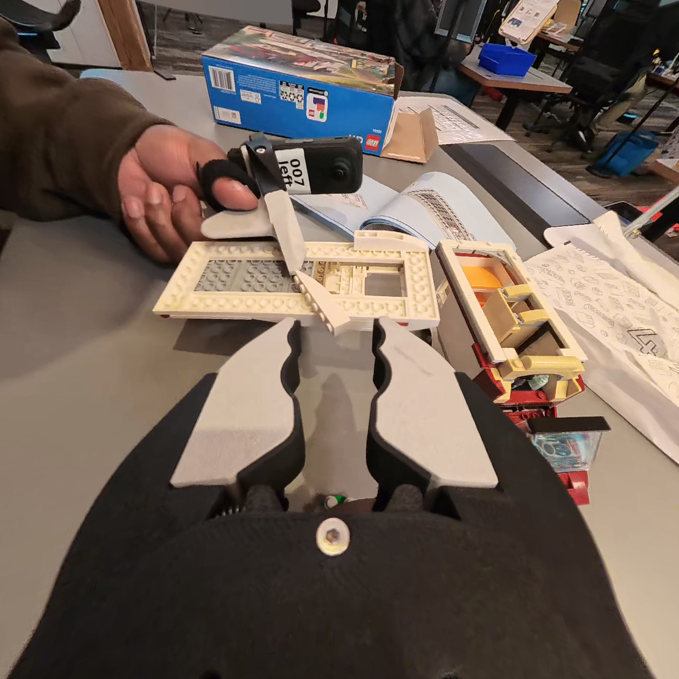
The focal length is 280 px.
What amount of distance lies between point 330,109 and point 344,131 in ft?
0.11

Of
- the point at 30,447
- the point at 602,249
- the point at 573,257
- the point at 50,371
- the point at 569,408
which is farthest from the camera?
the point at 602,249

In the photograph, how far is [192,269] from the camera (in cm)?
18.3

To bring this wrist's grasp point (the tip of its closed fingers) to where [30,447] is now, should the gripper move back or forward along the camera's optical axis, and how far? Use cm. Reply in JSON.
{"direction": "forward", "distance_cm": 2.2}

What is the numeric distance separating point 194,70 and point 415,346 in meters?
4.28

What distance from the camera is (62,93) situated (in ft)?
0.71

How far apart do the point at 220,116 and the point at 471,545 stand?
567 millimetres

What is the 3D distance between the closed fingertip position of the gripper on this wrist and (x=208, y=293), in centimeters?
8.3

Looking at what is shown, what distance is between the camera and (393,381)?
0.293 ft

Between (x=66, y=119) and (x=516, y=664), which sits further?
(x=66, y=119)

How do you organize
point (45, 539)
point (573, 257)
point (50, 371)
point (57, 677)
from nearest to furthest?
point (57, 677) < point (45, 539) < point (50, 371) < point (573, 257)

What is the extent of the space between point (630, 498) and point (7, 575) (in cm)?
36.4

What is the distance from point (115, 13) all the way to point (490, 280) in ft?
10.03

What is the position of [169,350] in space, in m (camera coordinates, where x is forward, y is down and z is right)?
(0.214, 0.008, -0.127)

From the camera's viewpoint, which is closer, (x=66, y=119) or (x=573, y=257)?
(x=66, y=119)

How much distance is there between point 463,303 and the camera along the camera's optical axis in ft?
0.64

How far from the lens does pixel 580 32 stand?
351.3 centimetres

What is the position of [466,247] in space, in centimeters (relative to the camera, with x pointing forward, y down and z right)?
(22.7, -7.4, 10.1)

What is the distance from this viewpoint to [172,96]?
473 millimetres

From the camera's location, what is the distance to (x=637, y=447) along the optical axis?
22.1 centimetres

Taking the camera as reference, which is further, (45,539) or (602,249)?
(602,249)

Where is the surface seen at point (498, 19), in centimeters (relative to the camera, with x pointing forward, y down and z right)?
(249.6, -280.3, 139.3)

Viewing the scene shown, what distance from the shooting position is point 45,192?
9.80 inches

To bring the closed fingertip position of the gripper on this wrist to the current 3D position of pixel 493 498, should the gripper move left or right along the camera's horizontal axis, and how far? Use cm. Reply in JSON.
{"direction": "right", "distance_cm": 3.3}

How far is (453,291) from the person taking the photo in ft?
0.68

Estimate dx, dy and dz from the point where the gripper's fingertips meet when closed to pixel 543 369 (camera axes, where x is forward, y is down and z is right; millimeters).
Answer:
(17, 25, 117)

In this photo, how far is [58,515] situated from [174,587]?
0.562 ft
